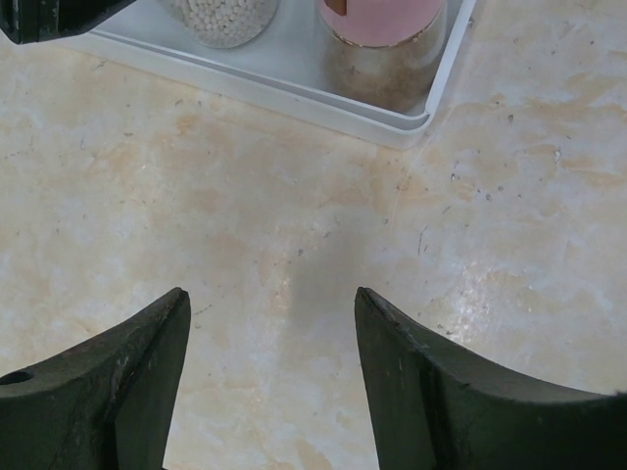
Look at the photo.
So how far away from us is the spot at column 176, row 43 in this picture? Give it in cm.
25.4 centimeters
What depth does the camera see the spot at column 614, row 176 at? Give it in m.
0.225 meters
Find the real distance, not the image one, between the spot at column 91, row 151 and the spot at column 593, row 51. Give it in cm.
29.1 centimeters
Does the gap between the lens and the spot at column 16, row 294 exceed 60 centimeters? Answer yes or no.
no
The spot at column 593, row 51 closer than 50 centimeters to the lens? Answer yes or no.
yes
